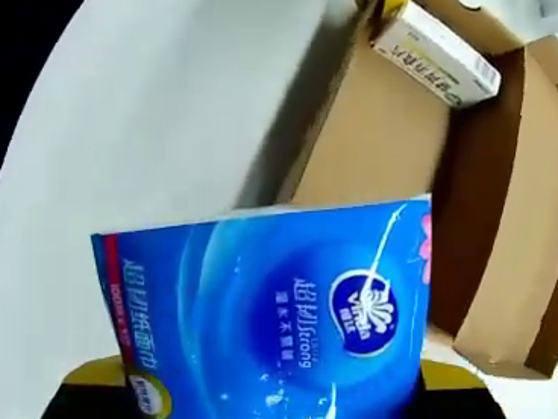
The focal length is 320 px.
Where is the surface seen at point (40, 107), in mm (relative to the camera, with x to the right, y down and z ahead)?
(-222, -100, 228)

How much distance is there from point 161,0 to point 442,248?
353 mm

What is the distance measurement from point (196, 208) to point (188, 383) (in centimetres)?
19.4

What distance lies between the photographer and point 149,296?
0.07 m

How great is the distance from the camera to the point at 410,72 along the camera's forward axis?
0.950 feet

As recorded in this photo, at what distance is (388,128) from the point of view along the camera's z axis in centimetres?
28.8

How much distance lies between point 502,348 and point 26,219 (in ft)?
1.46

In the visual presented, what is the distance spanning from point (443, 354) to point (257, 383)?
317 mm

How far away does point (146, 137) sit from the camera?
0.25 metres

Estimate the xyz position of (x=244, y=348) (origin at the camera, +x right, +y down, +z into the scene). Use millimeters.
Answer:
(-8, 34, 72)

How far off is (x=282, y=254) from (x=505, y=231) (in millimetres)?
224

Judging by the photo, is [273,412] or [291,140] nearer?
[273,412]

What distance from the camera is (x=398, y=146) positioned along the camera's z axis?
289mm

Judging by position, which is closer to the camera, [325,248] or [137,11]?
[325,248]

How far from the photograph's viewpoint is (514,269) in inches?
8.39

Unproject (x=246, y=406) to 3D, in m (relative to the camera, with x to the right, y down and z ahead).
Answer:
(-0.008, 0.051, 0.072)

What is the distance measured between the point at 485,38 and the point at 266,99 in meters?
0.24

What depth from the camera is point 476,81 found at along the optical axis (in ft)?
0.79

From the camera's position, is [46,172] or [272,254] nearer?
[272,254]

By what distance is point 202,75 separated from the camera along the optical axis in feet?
0.84

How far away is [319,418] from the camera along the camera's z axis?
7.3 centimetres
